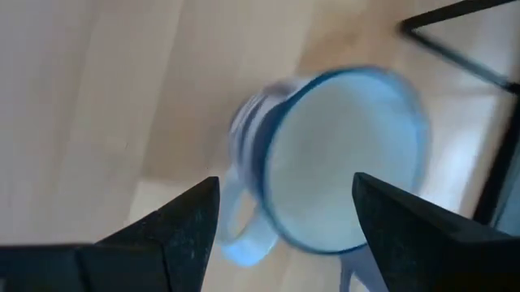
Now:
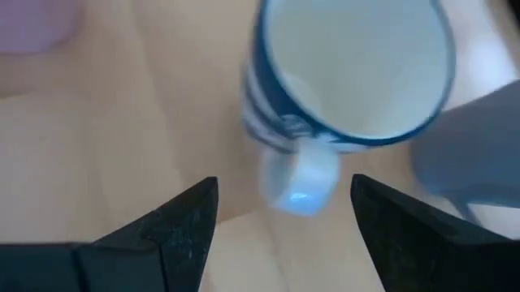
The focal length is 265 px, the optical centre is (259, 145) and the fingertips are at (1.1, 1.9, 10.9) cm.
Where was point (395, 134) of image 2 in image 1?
[327, 247]
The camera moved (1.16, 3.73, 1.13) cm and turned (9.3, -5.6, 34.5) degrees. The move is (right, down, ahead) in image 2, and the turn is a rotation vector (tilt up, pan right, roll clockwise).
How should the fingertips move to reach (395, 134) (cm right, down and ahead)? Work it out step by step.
Same point in image 1: (327, 247)
Lens distortion: small
Without the rotation = (327, 247) rotated by (-9.3, 5.6, -34.5) degrees = (424, 230)
Shift in y = 230 - 134 = 96 px
Pixels from centre = 230 - 145 = 85 px
Depth = (focal length * move down - pixels from centre * move ahead) / shift = (265 * 3.73 - 85 * 1.13) / 96 = (988.45 - 96.05) / 96 = 892.4 / 96 = 9.3 cm
Right of the camera = (x - centre x) * depth / focal length = (395 - 259) * 9.3 / 265 = 4.8 cm
Down from the camera = (y - centre y) * depth / focal length = (134 - 145) * 9.3 / 265 = -0.4 cm
Offset = (right, down, depth) - fingertips = (4.8, -0.4, 9.3) - (1.1, 1.9, 10.9) = (3.7, -2.3, -1.6) cm
Between the fingers? no
